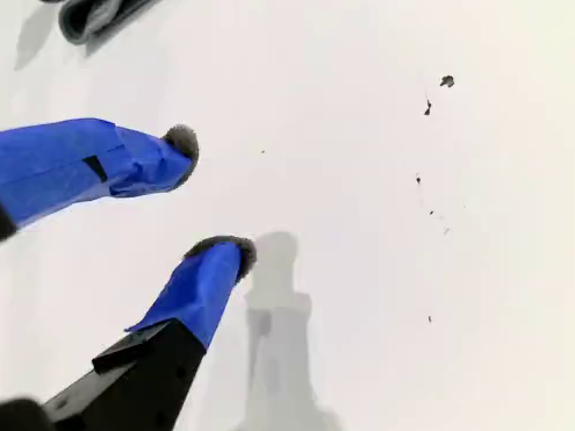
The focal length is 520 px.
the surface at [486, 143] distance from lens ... 12.9 centimeters.
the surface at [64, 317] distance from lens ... 23.4 centimeters.
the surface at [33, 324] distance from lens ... 25.1 centimeters.
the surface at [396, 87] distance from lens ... 15.2 centimeters.
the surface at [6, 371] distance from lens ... 25.4 centimeters.
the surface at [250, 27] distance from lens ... 20.9 centimeters.
